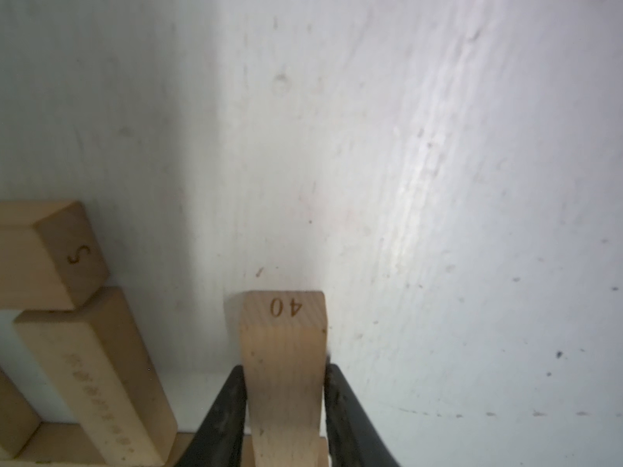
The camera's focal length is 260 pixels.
Judging by eye, the small light-tan wooden block at (284,331) is 7.2 cm from the camera.
The real-world distance between the small light-tan wooden block at (284,331) and point (461,85) is approximately 6.7 cm.
Point (214,358) is farther from the camera than point (289,178) by 2.8 cm.
Between point (461,85) and point (398,303), the one that lies farther from the camera is point (398,303).
